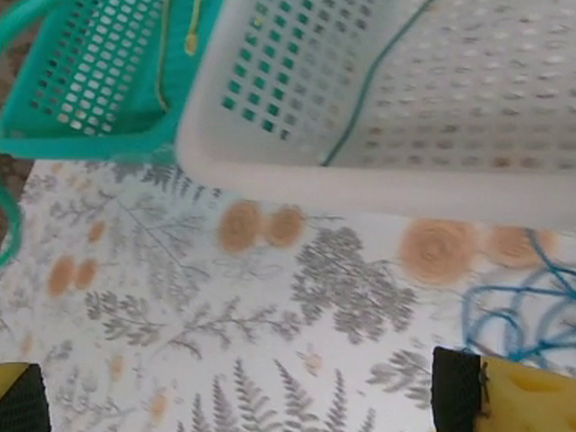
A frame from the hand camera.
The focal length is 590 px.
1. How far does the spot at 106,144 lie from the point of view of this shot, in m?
The spot at 106,144 sits about 0.357 m away.
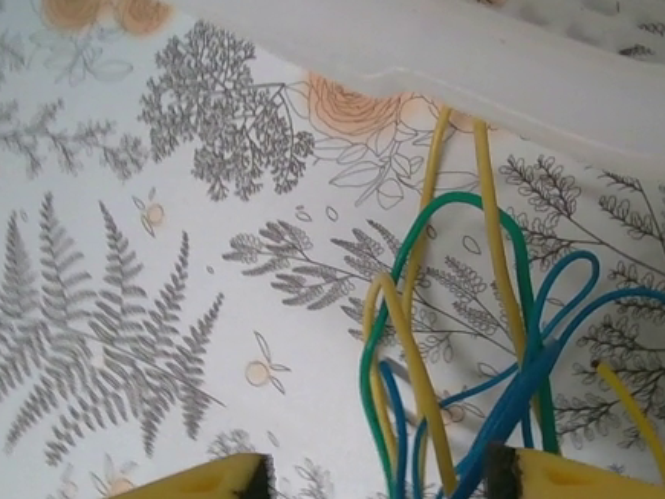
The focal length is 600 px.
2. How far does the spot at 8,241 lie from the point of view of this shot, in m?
The spot at 8,241 sits about 0.256 m away.
